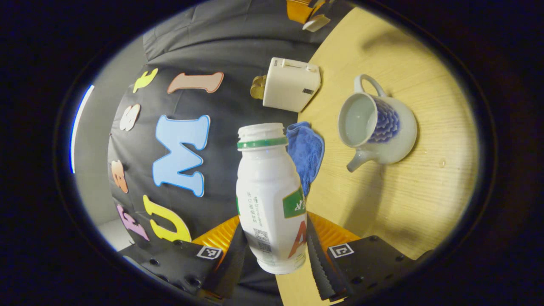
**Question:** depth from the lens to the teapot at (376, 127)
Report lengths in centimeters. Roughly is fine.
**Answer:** 7

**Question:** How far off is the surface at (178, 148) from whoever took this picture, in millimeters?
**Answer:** 495

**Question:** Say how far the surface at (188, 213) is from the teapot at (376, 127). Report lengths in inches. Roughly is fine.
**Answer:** 28

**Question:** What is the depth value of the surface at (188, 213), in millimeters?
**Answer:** 490

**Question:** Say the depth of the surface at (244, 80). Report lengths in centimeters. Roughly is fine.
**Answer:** 55

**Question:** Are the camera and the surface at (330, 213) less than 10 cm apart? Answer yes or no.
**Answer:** No

